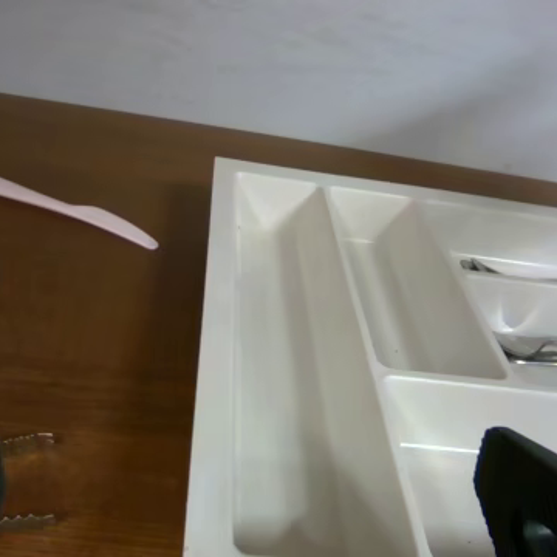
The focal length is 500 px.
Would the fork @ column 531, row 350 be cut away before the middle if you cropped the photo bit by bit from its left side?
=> no
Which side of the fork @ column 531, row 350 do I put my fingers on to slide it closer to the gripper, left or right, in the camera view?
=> right
